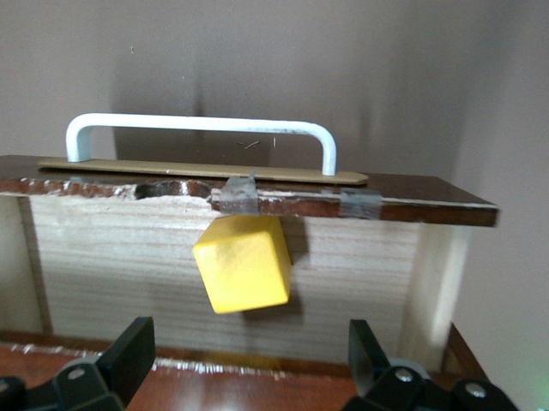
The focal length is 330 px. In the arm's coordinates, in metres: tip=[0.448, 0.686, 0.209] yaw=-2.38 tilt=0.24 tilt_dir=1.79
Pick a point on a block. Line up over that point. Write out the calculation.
Block: pixel (242, 263)
Spot straight below the gripper: (266, 282)
Gap right in the picture: about -0.014 m
Gap up in the picture: about 0.012 m
Picture right, in the arm's axes = (cos(yaw), sin(yaw)) = (cos(-2.38), sin(-2.38)) = (-0.724, -0.690)
Picture up, in the arm's axes = (-sin(yaw), cos(yaw)) = (0.690, -0.724)
Move = gap right * picture right + gap up * picture up = -0.014 * (-0.724, -0.690) + 0.012 * (0.690, -0.724) = (0.018, 0.001) m
New position = tip + move = (0.448, 0.686) + (0.018, 0.001) = (0.466, 0.687) m
Length of the move = sqrt(0.018^2 + 0.001^2) = 0.018 m
Lined up to begin with (within 0.02 m)? 0.018 < 0.02, so yes
